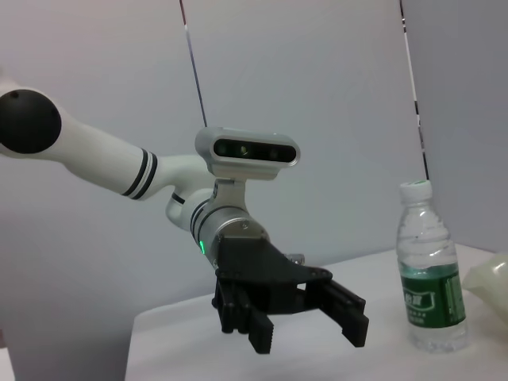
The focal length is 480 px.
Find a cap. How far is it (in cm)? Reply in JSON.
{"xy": [417, 190], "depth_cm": 49.5}
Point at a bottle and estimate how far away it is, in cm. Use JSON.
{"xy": [425, 249], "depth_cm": 49.3}
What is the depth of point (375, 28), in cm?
90.8
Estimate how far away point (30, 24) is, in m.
0.82
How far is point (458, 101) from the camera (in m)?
0.81
